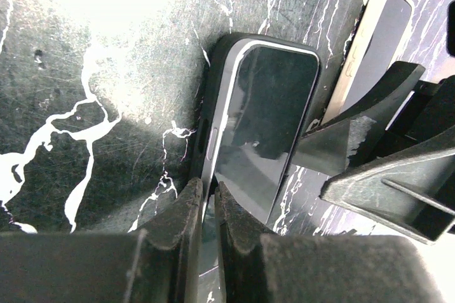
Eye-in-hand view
tcp to the phone at (263,75) along the approach axis, how far
A rough figure will do.
37 millimeters.
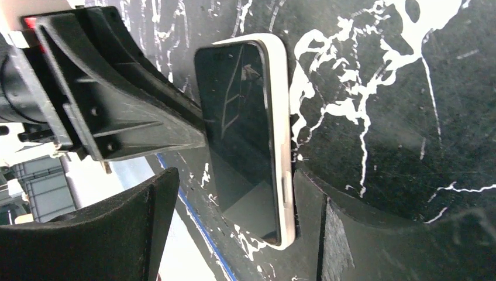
tcp to the phone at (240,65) along the approach axis, how far
A rough figure will do.
56 millimeters.
